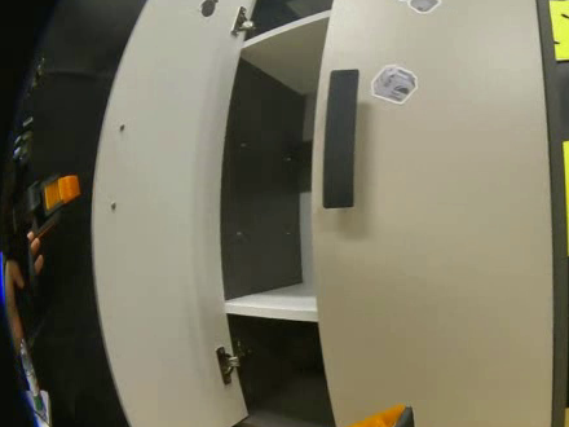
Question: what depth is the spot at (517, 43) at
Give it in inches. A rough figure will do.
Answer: 12 in

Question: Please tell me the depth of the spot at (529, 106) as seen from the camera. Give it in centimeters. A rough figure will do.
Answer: 30 cm

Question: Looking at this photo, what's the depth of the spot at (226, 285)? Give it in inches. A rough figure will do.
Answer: 26 in

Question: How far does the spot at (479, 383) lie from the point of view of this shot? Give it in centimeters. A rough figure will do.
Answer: 29 cm

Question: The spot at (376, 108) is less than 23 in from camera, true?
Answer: Yes

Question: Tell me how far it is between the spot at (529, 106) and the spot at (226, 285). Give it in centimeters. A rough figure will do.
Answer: 55 cm

